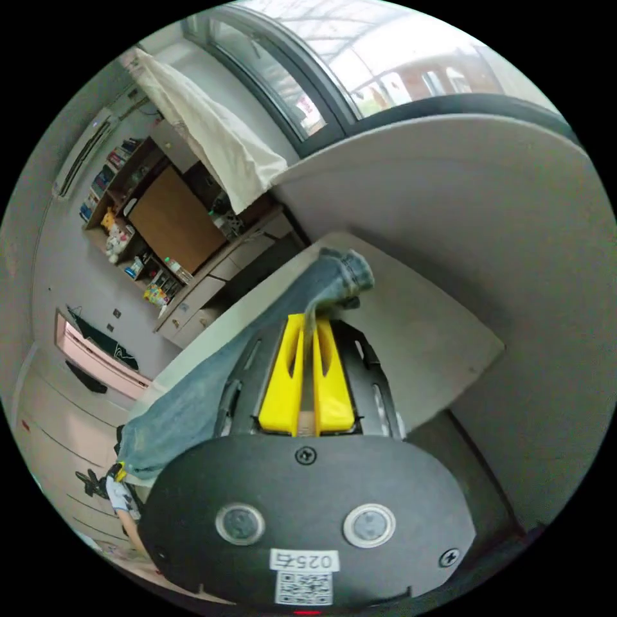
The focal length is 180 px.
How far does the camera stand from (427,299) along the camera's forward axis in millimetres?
224

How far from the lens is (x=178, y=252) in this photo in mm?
1141

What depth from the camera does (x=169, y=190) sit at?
0.890 m

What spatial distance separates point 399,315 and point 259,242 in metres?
1.149

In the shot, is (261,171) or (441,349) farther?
(261,171)

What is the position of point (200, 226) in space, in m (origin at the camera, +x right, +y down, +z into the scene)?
(-0.824, -0.668, 1.115)

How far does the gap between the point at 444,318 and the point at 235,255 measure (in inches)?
49.14

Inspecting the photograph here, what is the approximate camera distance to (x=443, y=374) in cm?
16.4

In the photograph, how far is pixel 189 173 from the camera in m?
0.947

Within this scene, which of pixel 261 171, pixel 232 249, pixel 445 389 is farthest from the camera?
pixel 232 249

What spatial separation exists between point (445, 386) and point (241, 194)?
3.591 ft

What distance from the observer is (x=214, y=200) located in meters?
1.080

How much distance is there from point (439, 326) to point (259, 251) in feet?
4.005

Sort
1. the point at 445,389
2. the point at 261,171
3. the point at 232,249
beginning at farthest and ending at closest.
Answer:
1. the point at 232,249
2. the point at 261,171
3. the point at 445,389

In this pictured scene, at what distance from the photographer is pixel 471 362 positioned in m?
0.151

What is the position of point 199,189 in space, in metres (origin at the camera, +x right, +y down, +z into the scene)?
(-0.869, -0.987, 1.060)

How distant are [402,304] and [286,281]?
281 mm

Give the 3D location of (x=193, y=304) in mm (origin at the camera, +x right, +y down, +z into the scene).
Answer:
(-920, -92, 1252)

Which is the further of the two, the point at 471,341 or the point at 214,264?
the point at 214,264

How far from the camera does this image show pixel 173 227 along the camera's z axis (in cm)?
104.0

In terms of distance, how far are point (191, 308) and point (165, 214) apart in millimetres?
766

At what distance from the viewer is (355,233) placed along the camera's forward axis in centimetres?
44.8

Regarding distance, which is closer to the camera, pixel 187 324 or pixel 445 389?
pixel 445 389
